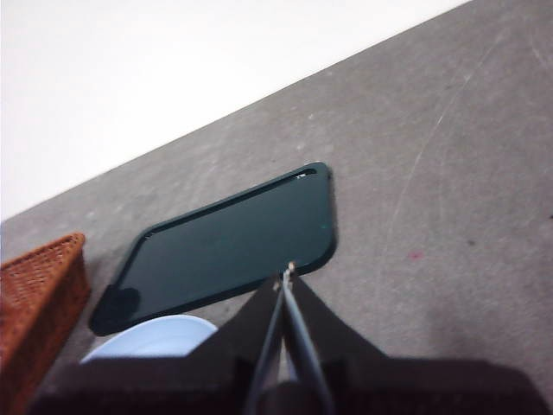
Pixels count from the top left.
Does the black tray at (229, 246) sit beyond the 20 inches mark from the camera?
no

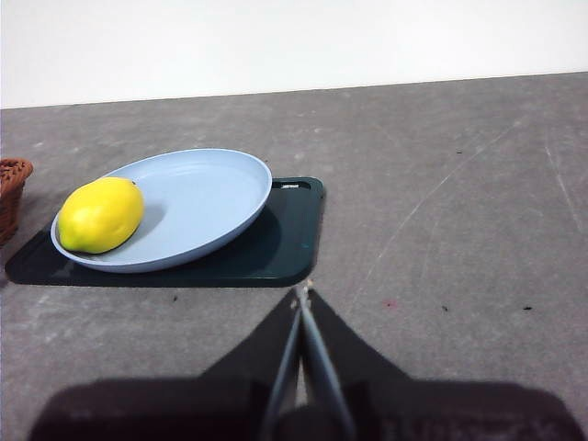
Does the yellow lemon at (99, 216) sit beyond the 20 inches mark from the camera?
no

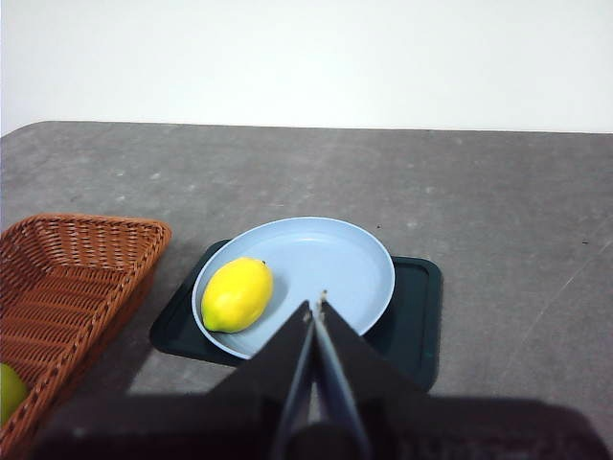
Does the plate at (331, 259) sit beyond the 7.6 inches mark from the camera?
yes

